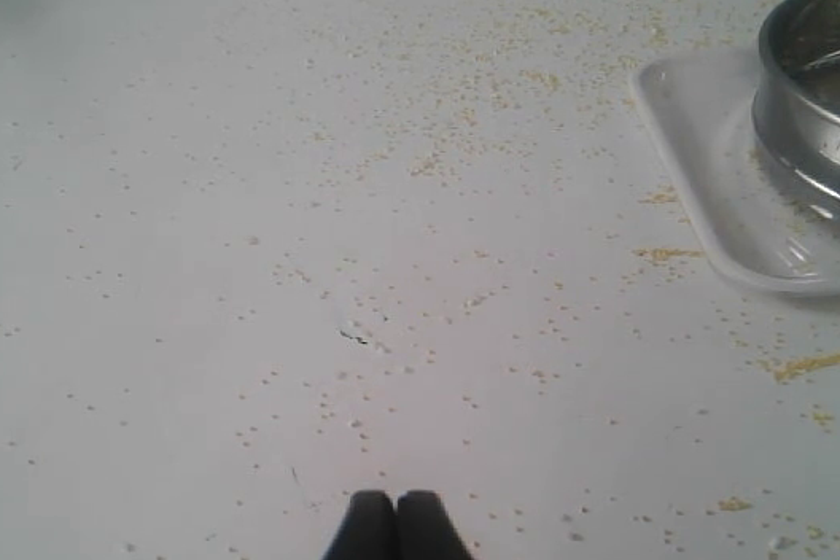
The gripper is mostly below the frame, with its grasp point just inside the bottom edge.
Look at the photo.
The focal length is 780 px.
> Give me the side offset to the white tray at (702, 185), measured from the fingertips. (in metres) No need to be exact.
Estimate: 0.15 m to the right.
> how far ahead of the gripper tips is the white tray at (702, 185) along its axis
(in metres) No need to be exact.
0.27 m more.
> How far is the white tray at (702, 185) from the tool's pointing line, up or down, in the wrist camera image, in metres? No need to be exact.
That's 0.01 m up, gripper frame.
